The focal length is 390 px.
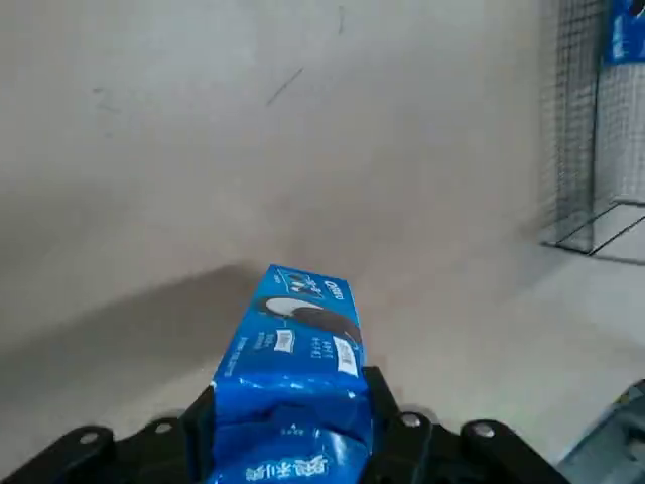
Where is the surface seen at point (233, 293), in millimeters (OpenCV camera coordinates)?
(-78, 43, 336)

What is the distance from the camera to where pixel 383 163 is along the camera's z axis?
37.4 cm

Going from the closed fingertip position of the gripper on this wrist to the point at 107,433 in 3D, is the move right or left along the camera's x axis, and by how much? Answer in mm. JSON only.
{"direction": "left", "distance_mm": 50}

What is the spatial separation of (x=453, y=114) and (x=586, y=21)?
0.225m

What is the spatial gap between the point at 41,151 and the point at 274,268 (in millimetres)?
168

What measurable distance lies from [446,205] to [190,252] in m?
0.273

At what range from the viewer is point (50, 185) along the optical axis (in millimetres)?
252

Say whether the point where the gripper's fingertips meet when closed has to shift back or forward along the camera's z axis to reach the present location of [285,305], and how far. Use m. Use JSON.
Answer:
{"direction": "forward", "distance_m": 0.020}

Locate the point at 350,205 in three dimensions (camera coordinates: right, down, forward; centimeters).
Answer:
(2.5, -3.6, 36.8)

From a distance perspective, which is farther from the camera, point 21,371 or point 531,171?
point 531,171

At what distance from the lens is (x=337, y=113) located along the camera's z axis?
13.22 inches

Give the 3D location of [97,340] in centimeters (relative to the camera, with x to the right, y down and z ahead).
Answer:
(-17.1, 7.3, 29.2)

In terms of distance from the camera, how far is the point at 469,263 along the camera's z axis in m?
0.473

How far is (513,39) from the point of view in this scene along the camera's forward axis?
411mm

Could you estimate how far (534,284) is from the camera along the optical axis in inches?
21.91

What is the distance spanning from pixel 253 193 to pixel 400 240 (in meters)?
0.169

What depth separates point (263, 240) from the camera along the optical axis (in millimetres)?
336

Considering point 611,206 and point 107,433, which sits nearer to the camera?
point 107,433

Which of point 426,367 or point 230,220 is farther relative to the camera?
point 426,367

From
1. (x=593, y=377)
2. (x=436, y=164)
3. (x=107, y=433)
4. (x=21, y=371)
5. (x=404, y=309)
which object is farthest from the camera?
(x=593, y=377)

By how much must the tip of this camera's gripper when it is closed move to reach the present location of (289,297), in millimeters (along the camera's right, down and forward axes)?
(-8, -29, 29)

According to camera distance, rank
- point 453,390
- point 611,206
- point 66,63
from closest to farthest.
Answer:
point 66,63
point 453,390
point 611,206

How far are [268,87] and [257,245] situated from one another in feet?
0.420

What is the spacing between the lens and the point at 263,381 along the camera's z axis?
11.9 cm

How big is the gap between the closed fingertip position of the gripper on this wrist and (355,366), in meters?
0.033

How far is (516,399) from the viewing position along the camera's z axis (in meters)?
0.620

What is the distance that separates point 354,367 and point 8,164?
0.249 meters
